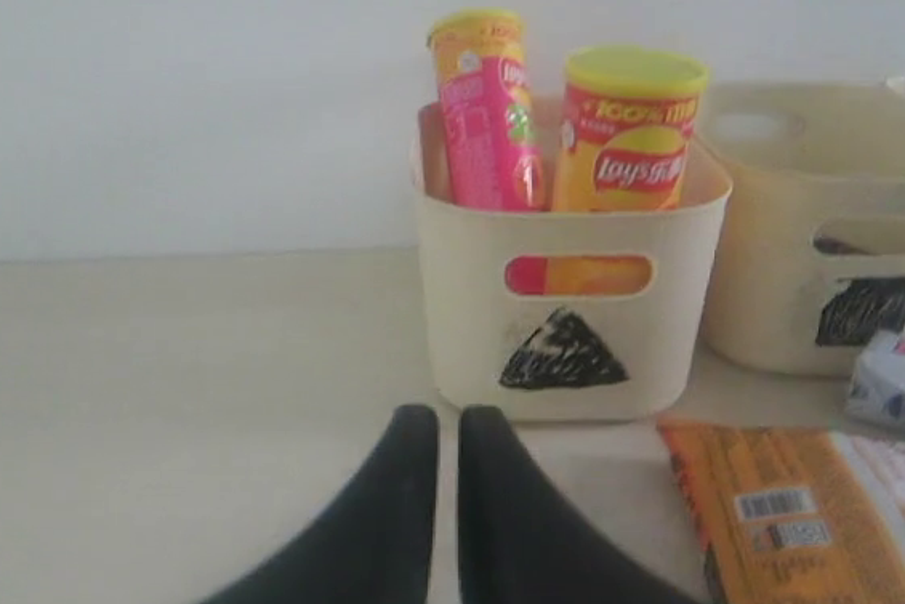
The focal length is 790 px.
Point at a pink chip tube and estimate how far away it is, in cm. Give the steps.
Location: (489, 112)
Edge pixels: (445, 119), (531, 106)
Span in pixels = √((531 − 445)² + (119 − 106)²) = 87 px
True span ≈ 6.1 cm
Distance = focal length × true span / span in pixels = 790 × 6.1 / 87 = 55.4 cm
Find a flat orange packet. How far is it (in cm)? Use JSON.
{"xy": [824, 547], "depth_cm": 32.9}
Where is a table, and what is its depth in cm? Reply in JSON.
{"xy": [193, 409], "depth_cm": 49.9}
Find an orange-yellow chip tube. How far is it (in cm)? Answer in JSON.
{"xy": [623, 138], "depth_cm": 38.2}
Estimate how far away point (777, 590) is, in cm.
31.7
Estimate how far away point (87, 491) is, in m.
0.43
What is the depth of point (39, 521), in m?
0.41
